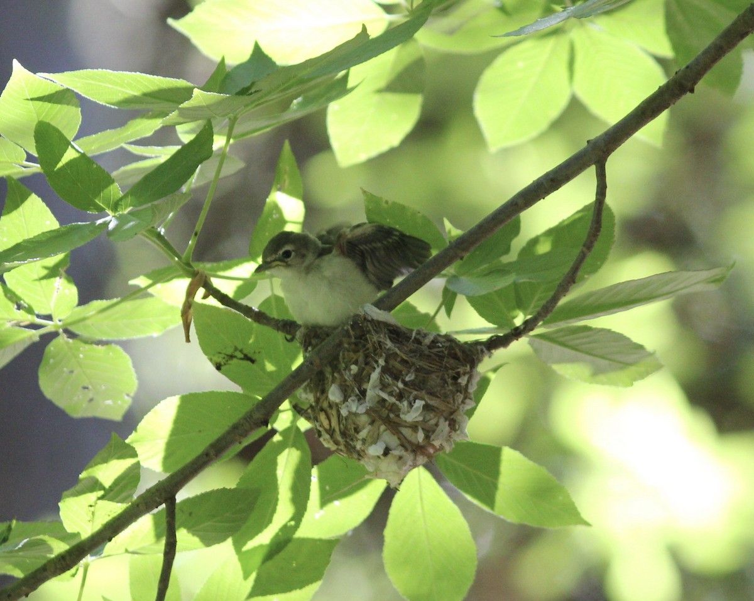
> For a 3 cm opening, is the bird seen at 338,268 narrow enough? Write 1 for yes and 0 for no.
0
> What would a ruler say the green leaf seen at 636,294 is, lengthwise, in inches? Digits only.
2.4
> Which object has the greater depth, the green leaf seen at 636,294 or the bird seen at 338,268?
bird
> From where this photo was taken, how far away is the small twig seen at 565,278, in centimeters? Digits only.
37.7
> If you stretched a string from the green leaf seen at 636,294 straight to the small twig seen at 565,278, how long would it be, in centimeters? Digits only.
2.5
